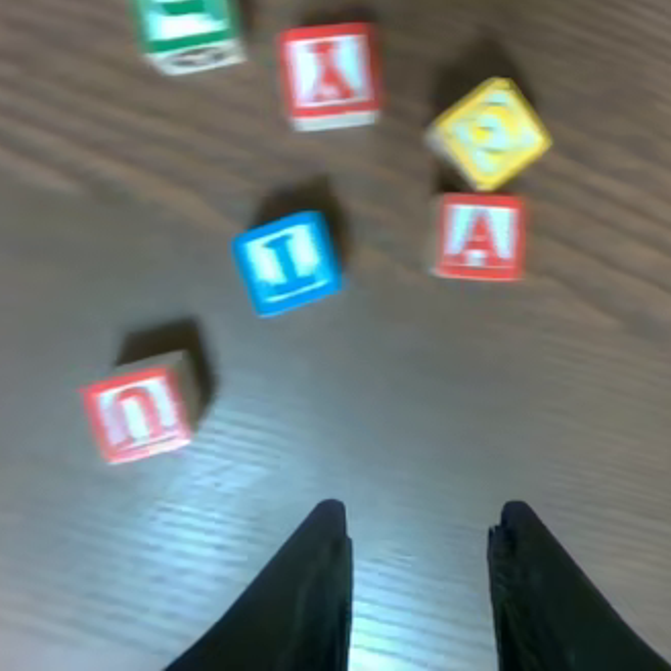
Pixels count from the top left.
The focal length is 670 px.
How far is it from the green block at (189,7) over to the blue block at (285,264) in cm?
About 9.1 cm apart.
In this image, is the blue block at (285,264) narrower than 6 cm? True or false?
True
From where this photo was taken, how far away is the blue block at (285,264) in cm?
Approximately 23.3 cm.
